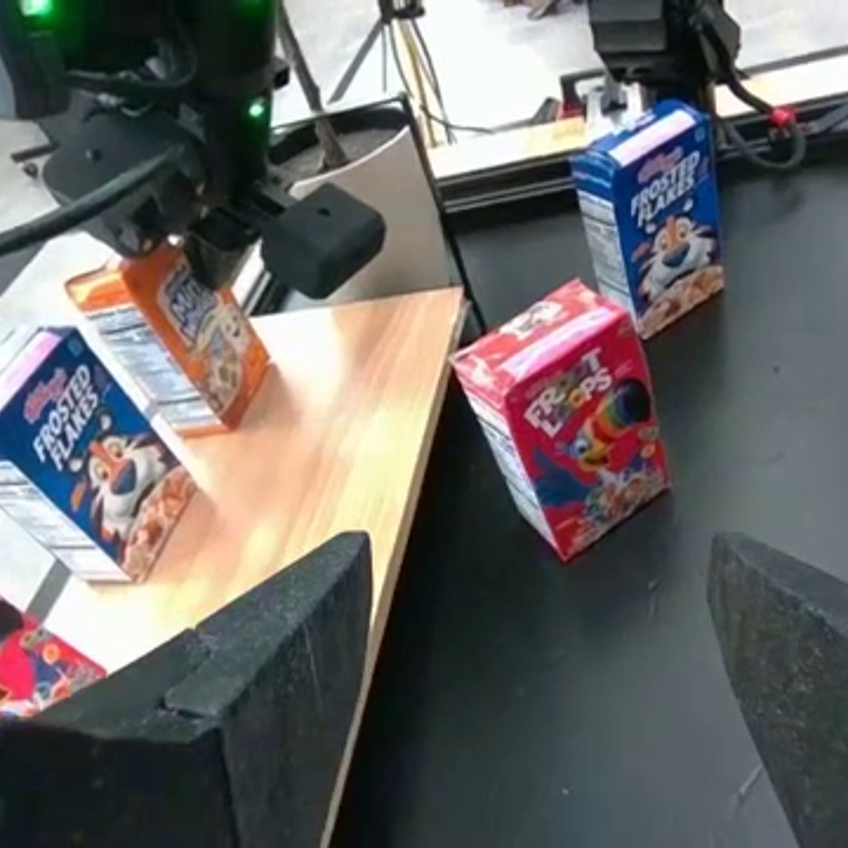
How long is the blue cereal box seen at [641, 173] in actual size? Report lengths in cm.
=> 12.4 cm or so.
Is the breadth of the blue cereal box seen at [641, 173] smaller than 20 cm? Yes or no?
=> yes
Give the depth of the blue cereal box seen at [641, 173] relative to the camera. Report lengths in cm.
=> Depth: 42.7 cm.
